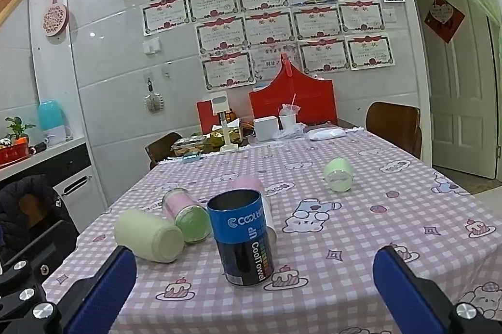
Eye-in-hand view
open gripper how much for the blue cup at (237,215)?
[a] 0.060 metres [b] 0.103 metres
[a]
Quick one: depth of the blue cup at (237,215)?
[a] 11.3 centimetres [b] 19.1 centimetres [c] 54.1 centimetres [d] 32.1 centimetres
[d]
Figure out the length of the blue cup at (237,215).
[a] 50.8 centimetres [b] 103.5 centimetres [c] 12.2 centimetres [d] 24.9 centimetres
[c]
